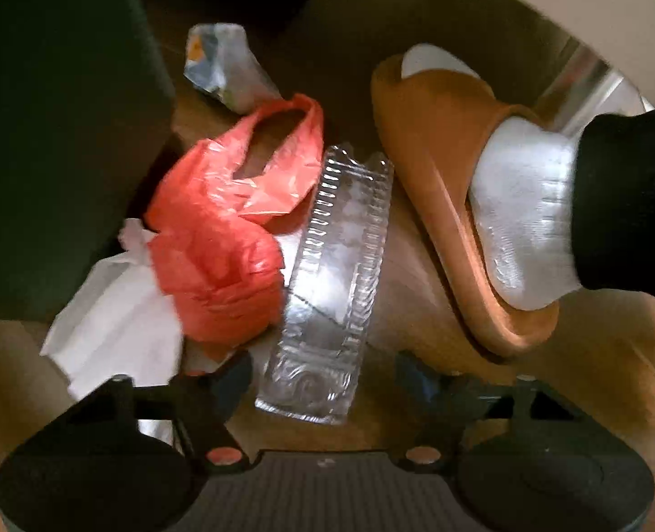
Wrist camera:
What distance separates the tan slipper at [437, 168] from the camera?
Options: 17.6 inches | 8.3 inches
8.3 inches
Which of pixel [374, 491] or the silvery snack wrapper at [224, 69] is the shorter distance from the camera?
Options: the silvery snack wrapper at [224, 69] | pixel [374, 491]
pixel [374, 491]
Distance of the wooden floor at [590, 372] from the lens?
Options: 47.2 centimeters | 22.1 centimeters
22.1 centimeters
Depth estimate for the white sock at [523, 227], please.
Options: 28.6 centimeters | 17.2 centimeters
17.2 centimeters
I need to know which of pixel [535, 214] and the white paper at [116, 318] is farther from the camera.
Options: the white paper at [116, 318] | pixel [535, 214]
the white paper at [116, 318]
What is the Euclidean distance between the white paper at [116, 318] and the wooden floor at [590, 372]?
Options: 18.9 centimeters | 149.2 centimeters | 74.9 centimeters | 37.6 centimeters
37.6 centimeters
